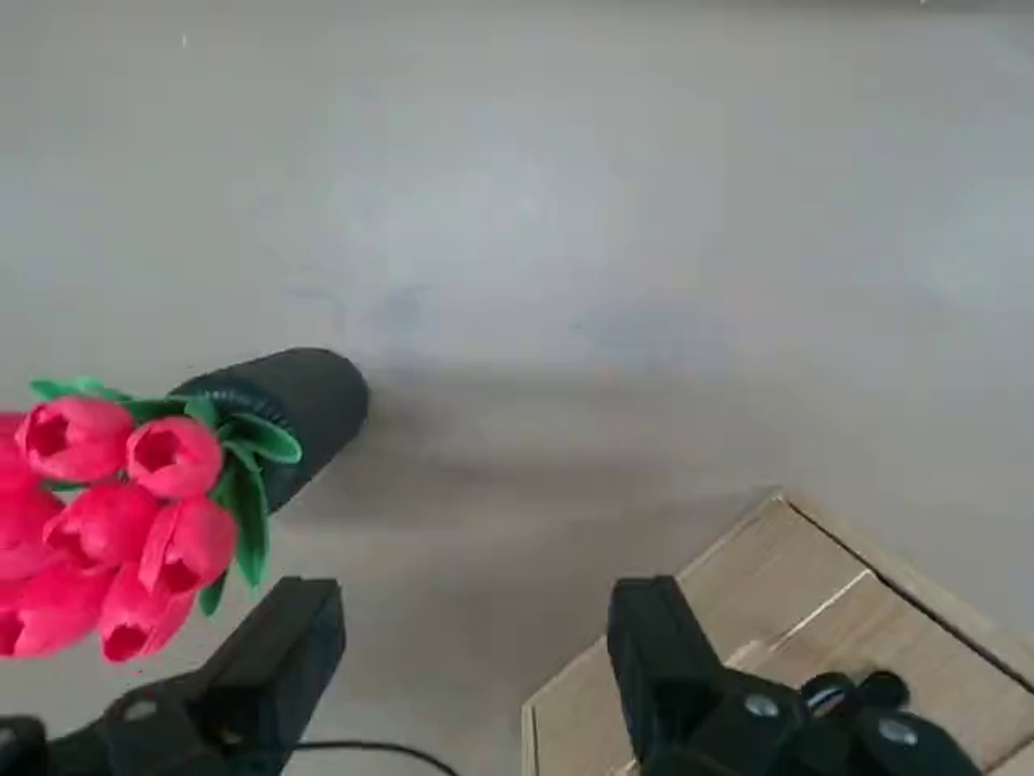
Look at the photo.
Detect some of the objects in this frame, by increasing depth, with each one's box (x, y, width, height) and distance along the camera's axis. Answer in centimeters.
pink tulip bouquet: [0, 378, 302, 283]; 24.0 cm
black vase: [170, 348, 198, 164]; 43.5 cm
wooden box: [522, 495, 512, 281]; 46.1 cm

